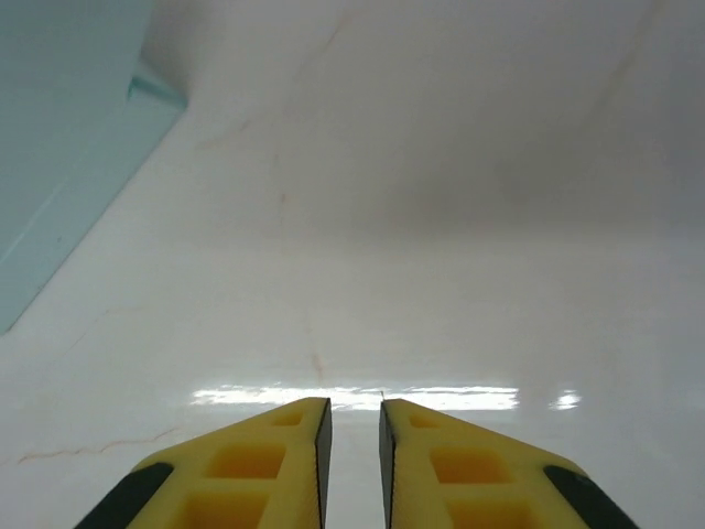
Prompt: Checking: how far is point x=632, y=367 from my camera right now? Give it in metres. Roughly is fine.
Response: approx. 0.17m

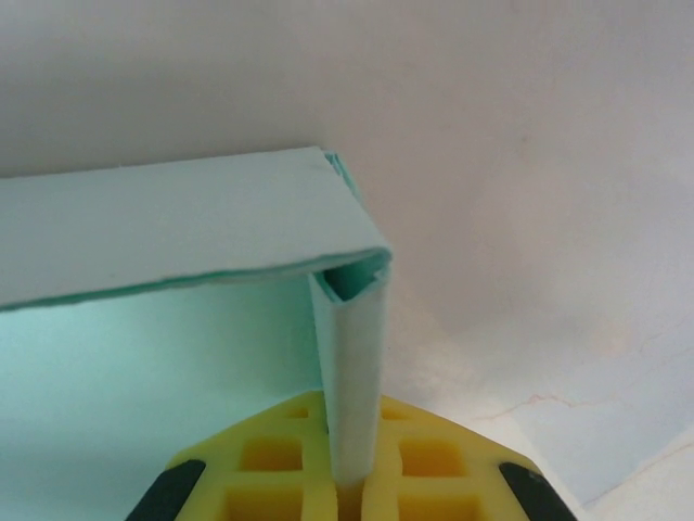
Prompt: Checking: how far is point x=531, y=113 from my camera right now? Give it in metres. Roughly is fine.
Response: approx. 0.09m

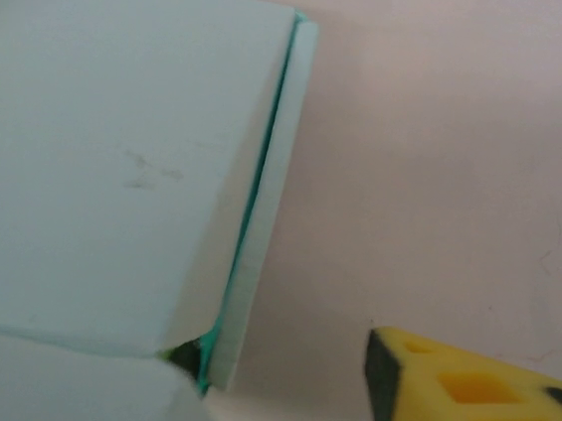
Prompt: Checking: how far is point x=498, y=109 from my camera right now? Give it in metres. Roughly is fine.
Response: approx. 0.15m

